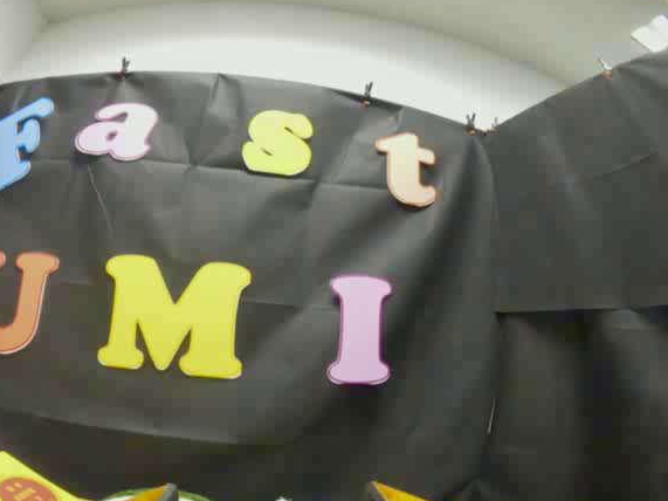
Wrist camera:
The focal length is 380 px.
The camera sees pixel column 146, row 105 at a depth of 988 millimeters.
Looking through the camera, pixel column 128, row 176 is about 899 millimeters away.
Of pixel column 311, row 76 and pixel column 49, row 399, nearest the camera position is pixel column 49, row 399.
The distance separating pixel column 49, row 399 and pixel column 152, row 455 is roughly 307 millimeters.
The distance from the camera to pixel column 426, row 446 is 867 millimeters.
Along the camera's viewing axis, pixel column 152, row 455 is 671 millimeters out.
